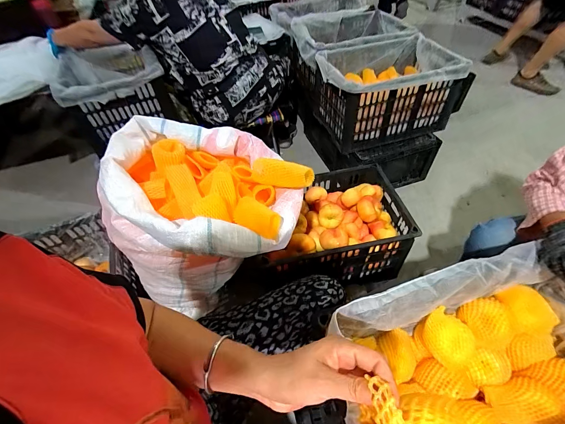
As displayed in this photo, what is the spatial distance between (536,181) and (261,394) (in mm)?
783

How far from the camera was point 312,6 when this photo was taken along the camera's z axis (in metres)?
1.688

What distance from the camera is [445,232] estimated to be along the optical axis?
1.237 meters

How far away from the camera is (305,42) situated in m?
1.367

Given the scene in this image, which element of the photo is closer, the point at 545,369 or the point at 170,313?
the point at 170,313

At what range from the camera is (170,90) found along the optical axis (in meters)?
1.440

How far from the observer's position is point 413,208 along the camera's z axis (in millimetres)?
1278

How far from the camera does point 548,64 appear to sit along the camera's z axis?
6.624 feet

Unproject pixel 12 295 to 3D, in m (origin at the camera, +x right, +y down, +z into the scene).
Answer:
(-0.180, 0.055, 0.186)

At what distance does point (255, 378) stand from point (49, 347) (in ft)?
0.546

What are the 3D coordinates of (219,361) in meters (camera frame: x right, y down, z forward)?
(-0.067, 0.159, 0.298)

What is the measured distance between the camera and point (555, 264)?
49.3 centimetres

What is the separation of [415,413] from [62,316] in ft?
0.956

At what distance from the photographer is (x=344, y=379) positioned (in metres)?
0.245

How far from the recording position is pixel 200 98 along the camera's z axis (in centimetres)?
114.3

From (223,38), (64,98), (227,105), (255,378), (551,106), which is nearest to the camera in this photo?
(255,378)

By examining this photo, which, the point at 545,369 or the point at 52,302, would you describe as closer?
the point at 52,302

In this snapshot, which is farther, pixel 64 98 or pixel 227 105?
pixel 227 105

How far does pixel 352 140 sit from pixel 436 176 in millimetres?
543

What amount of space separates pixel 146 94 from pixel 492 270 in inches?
45.20

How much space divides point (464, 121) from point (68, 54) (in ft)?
6.685

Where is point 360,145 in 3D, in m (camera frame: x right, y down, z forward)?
(0.334, -0.286, 1.205)

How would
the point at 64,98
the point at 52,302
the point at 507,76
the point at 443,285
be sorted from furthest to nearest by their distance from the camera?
1. the point at 507,76
2. the point at 64,98
3. the point at 443,285
4. the point at 52,302
